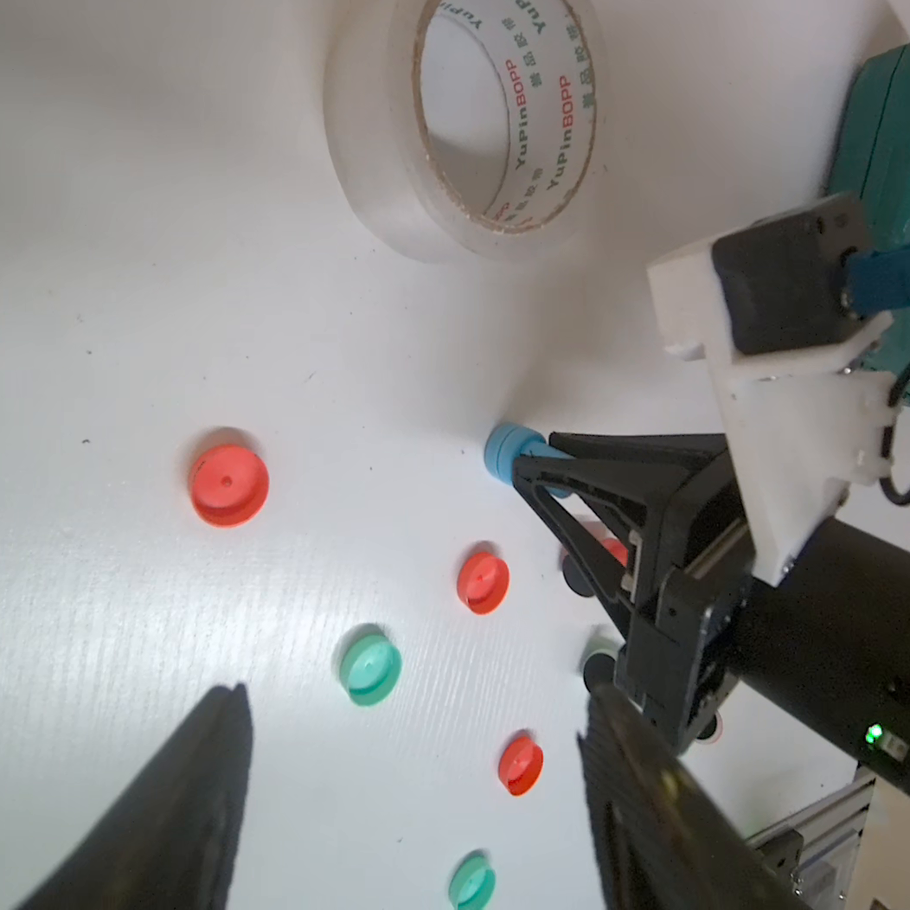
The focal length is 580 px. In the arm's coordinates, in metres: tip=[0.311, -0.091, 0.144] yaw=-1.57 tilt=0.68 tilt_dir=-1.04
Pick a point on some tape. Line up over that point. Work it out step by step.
Tape: pixel (464, 105)
Where the gripper would land: (205, 501)
Error right in the picture ≈ 0.107 m
Error up in the picture ≈ 0.137 m
Picture right, in the arm's axes = (cos(yaw), sin(yaw)) = (cos(-1.57), sin(-1.57)) = (0.001, -1.000)
Picture up, in the arm's axes = (-sin(yaw), cos(yaw)) = (1.000, 0.001)
Move = error right · picture right + error up · picture up = 0.107 · (0.001, -1.000) + 0.137 · (1.000, 0.001) = (0.137, -0.107) m
Goal = tip + move = (0.311, -0.091) + (0.137, -0.107) = (0.448, -0.198) m
Length of the move = √(0.137² + (-0.107)²) = 0.174 m
Lined up before the move (within 0.02 m)? 0.174 ≥ 0.02, so no
